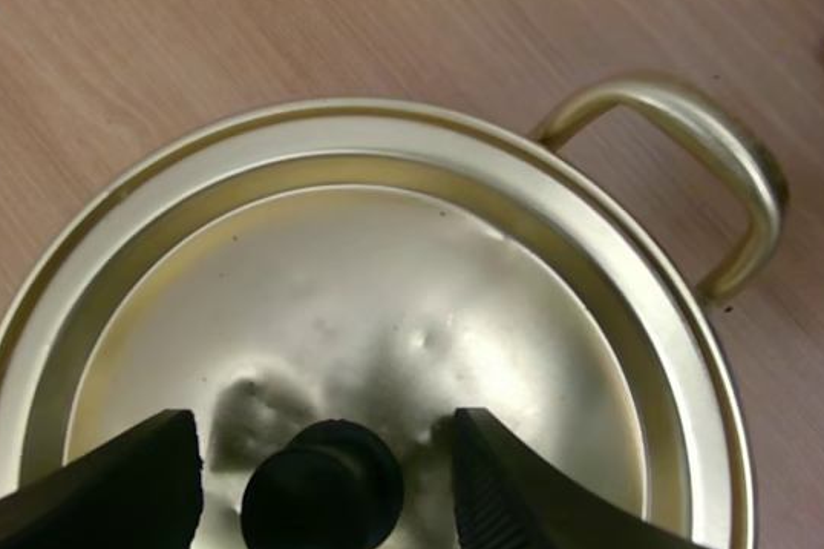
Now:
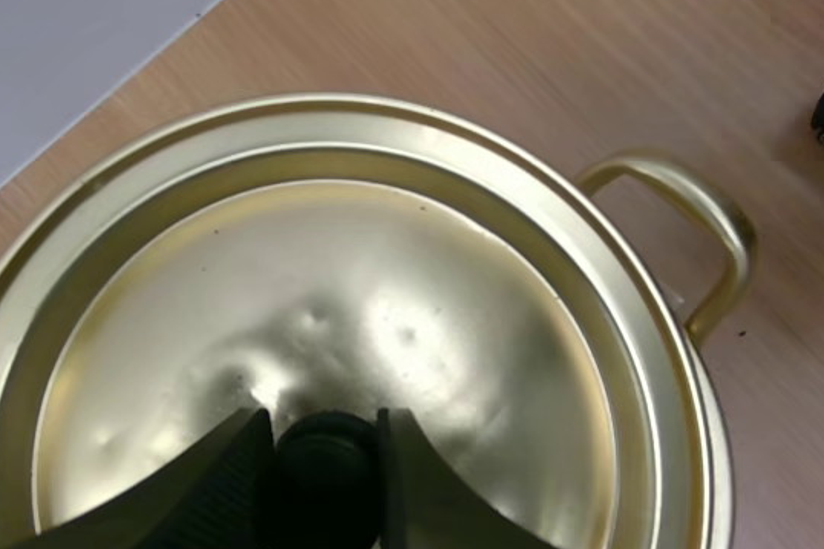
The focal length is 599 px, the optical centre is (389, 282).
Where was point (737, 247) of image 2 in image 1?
[769, 205]
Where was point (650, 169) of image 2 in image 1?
[657, 99]
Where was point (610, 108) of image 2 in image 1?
[586, 40]
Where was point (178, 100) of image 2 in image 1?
[62, 15]
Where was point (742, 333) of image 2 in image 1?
[728, 309]
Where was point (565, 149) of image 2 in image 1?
[533, 88]
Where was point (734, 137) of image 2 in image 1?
[727, 79]
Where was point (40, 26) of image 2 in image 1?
out of view
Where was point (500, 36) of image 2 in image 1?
out of view
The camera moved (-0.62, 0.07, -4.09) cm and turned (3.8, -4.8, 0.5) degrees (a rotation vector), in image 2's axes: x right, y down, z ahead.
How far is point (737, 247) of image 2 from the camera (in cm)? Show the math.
Same point in image 1: (769, 205)
Lens distortion: small
With the camera's turn undone = (769, 205) rotated by (-3.8, 4.8, -0.5) degrees = (840, 238)
Parallax in x = 840 − 737 = 103 px
Pixels from centre = 840 − 389 = 451 px
Depth = (focal length × move right − pixels from centre × move ahead) ÷ parallax = (599 × (-0.62) − 451 × (-4.09)) ÷ 103 = (-371.38 − (-1844.59)) ÷ 103 = 1473.21 ÷ 103 = 14.3 cm
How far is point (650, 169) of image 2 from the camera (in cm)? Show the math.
Same point in image 1: (657, 99)
Lens distortion: small
With the camera's turn undone = (657, 99) rotated by (-3.8, 4.8, -0.5) degrees = (713, 132)
Parallax in x = 713 − 650 = 63 px
Pixels from centre = 713 − 389 = 324 px
Depth = (focal length × move right − pixels from centre × move ahead) ÷ parallax = (599 × (-0.62) − 324 × (-4.09)) ÷ 63 = (-371.38 − (-1325.16)) ÷ 63 = 953.78 ÷ 63 = 15.1 cm
